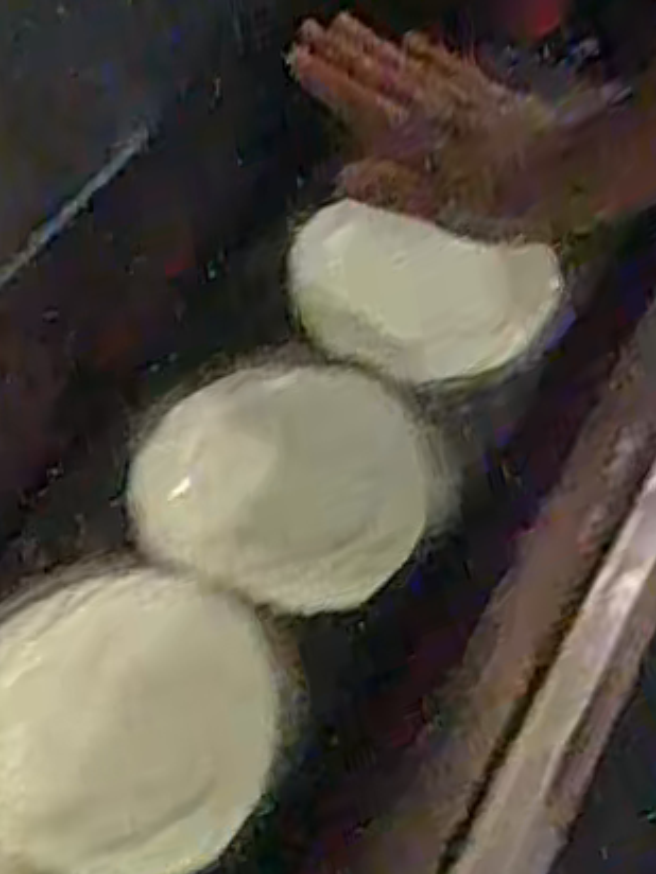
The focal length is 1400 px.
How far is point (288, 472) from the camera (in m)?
0.66
